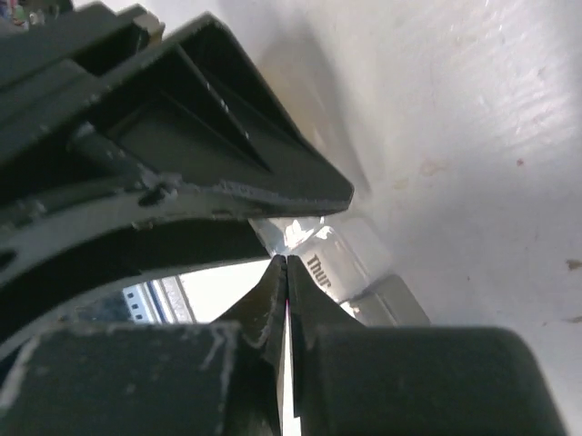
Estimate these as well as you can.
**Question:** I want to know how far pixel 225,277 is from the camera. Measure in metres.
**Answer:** 0.228

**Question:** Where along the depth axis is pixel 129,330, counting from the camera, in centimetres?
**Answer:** 3.4

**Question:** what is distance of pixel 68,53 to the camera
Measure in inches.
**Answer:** 3.4

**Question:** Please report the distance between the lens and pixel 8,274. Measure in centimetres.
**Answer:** 6.8

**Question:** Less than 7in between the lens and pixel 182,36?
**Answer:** yes

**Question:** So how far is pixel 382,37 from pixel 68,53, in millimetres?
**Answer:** 100

